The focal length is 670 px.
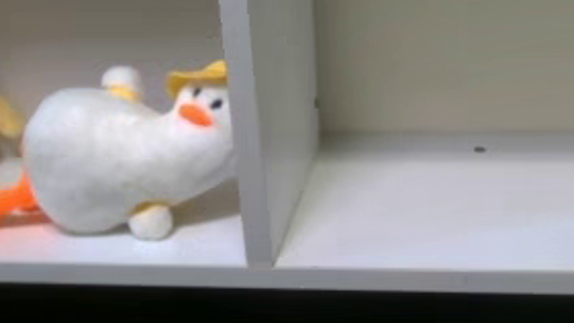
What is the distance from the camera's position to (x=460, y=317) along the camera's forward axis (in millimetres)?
412

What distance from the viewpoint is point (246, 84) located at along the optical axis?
295mm

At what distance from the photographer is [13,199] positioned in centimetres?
38.0

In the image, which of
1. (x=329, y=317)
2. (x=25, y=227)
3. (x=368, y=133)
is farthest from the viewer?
(x=368, y=133)

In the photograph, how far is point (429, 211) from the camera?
0.365 m

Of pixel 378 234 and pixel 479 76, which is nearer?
pixel 378 234

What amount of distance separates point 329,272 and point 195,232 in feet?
0.272

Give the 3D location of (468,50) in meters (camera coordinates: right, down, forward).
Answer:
(0.126, -0.076, 0.466)

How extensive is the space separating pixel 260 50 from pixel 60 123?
11.5cm

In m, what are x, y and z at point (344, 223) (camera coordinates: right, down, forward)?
(0.031, 0.034, 0.359)

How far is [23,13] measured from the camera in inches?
18.82

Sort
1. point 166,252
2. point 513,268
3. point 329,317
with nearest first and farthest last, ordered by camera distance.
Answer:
point 513,268 < point 166,252 < point 329,317

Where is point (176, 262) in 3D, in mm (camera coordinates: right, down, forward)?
(-54, 50, 331)

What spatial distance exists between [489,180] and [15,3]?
33.5cm

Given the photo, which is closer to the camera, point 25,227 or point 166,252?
point 166,252

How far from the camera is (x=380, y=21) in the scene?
0.468 m

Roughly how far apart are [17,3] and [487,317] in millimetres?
375

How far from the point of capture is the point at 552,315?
1.329 feet

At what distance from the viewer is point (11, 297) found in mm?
481

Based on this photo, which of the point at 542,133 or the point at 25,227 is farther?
the point at 542,133

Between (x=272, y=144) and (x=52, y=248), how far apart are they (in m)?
0.130

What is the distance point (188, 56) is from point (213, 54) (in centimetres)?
1.7

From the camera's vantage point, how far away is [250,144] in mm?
303
